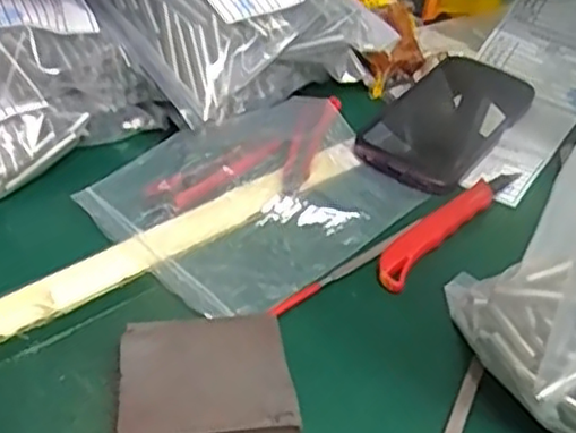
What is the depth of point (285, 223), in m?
0.507
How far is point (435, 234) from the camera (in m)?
0.495
